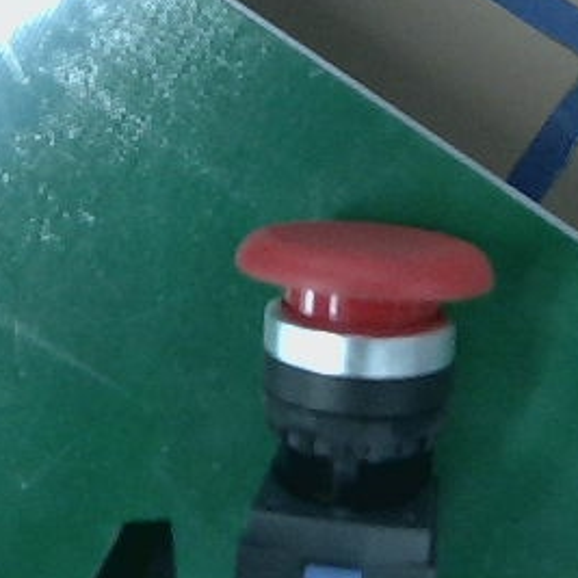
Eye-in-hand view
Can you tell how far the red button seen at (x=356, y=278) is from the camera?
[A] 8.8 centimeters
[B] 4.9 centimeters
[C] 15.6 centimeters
C
